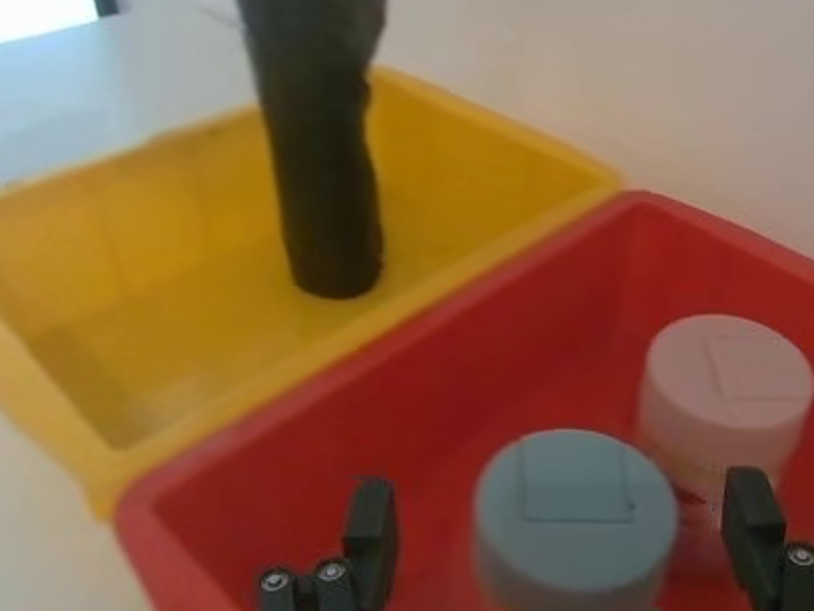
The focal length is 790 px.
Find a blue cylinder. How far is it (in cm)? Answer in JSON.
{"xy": [575, 528], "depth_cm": 18.7}
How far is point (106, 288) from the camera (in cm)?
37.6
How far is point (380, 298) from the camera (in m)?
0.392
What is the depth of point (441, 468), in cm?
30.5
